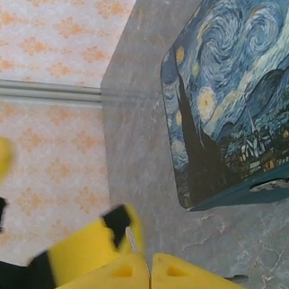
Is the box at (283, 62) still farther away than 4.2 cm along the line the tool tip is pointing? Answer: yes
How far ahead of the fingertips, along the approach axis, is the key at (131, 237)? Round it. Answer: Looks like 5 cm.
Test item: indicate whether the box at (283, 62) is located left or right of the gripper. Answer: Right for the box at (283, 62).
